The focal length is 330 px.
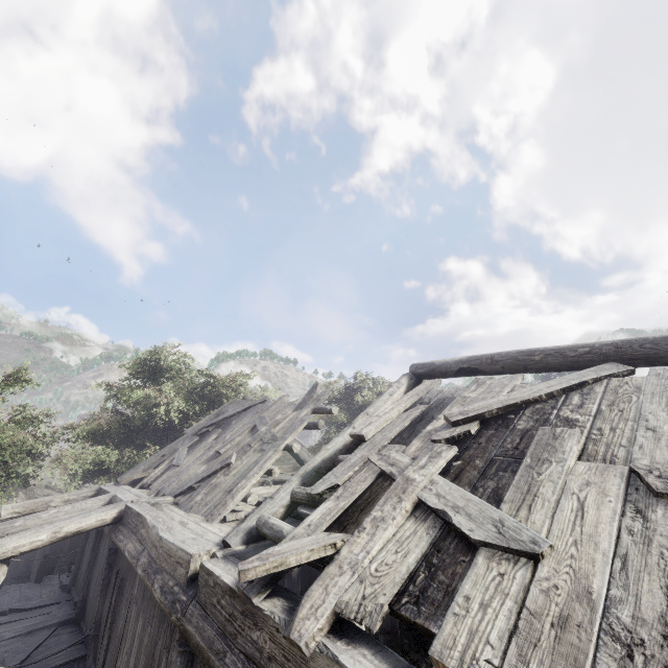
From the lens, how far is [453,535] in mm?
2887

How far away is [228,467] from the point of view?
8.37m

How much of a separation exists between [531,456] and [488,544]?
1.16 meters

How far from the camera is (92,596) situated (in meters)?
8.07

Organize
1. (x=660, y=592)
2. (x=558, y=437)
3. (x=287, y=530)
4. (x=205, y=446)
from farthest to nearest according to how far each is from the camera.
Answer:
(x=205, y=446), (x=287, y=530), (x=558, y=437), (x=660, y=592)

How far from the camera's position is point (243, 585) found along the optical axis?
323cm

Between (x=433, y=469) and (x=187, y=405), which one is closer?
(x=433, y=469)

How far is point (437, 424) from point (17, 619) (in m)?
12.2

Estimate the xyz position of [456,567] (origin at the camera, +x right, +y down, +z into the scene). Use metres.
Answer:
(0.95, 1.80, 2.58)

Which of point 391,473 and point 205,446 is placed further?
point 205,446

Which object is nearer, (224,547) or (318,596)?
(318,596)

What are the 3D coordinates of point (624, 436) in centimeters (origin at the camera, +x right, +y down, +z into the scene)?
(286, 101, 328)

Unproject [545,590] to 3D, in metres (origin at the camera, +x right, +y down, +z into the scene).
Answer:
(1.37, 1.66, 2.16)

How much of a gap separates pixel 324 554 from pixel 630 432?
3239 millimetres

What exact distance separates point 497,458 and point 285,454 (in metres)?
13.4

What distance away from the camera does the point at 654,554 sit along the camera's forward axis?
2.15 meters

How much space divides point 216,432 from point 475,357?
8646mm

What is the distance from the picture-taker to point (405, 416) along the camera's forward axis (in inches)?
222

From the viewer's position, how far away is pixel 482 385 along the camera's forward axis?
5715 millimetres

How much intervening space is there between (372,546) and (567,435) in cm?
226

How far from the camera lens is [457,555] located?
2680mm

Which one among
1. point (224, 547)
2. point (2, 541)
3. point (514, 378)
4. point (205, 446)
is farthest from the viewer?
point (205, 446)

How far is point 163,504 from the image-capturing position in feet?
26.8
